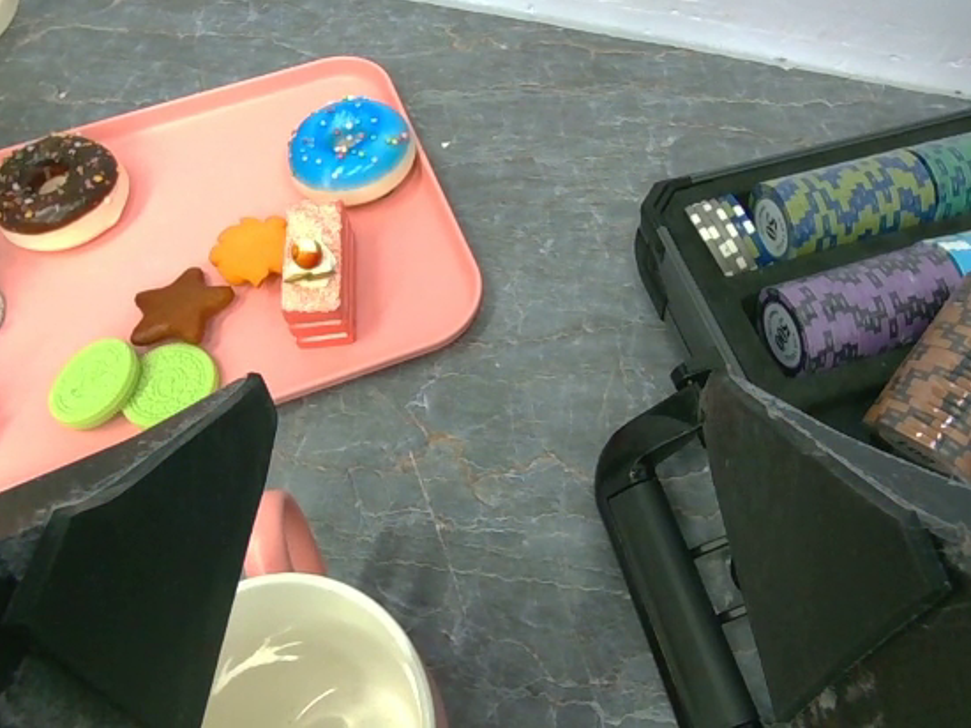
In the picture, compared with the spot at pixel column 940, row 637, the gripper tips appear higher.
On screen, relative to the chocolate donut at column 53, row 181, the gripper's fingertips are lower.
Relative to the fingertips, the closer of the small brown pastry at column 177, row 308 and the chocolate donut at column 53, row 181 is the small brown pastry.
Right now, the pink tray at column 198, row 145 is 35.9 centimeters from the gripper tips.
